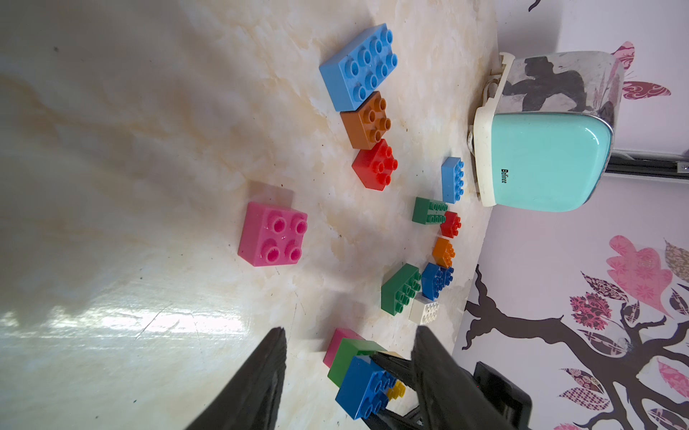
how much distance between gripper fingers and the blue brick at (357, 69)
Approximately 0.150 metres.

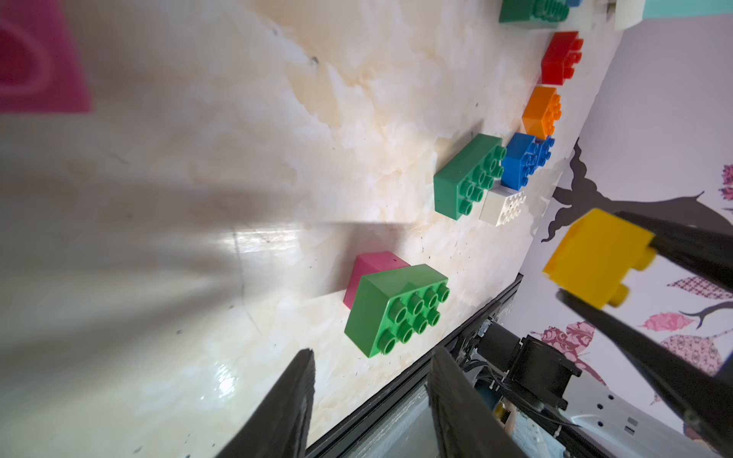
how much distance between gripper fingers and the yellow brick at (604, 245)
Approximately 0.098 metres.

